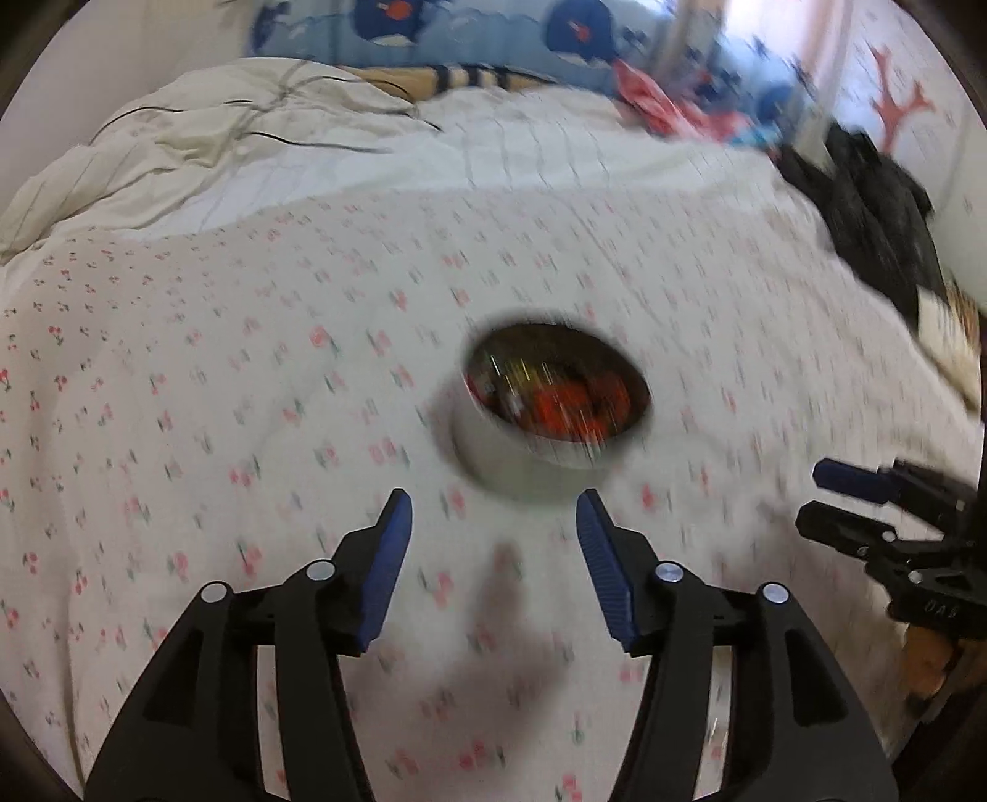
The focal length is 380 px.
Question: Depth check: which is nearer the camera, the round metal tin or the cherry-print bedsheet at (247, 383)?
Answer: The round metal tin

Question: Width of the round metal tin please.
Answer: 85 mm

